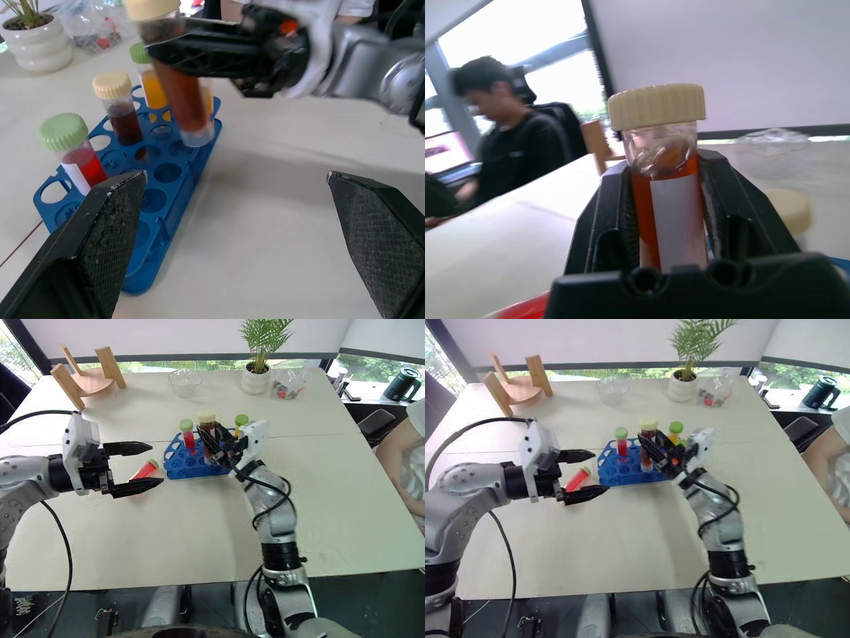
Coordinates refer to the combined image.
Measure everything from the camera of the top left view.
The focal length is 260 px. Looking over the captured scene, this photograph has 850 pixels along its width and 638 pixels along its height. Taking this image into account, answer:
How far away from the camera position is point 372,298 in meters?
0.075

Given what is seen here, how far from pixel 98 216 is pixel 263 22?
0.171 m

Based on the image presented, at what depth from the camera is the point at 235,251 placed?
25.2 cm

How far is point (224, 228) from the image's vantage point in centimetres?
26.9

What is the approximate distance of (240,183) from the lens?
30.7 centimetres

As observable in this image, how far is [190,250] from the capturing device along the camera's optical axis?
0.254 m

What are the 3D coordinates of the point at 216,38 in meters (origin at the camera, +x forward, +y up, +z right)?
(0.175, 0.081, 0.002)

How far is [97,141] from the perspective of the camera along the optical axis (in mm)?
334

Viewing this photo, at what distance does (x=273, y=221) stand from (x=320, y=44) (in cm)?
16.9

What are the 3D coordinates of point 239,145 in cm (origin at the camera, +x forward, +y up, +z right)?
(35.0, 2.1, 3.5)

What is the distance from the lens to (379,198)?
0.231 feet

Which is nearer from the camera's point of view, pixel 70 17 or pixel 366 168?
pixel 366 168

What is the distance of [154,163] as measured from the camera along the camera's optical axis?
0.895 ft

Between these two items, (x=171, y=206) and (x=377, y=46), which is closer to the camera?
(x=377, y=46)

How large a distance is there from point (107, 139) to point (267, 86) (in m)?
0.219

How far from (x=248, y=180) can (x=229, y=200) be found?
1.43 inches
